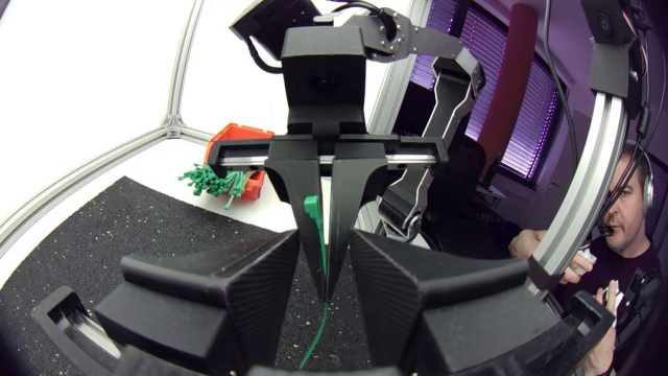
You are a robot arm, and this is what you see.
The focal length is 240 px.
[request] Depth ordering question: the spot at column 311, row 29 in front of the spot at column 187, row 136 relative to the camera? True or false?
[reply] true
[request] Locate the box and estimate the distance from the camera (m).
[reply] column 232, row 133, 0.66 m
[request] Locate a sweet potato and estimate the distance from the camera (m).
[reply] no sweet potato in view
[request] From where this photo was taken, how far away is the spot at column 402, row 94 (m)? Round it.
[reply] 0.70
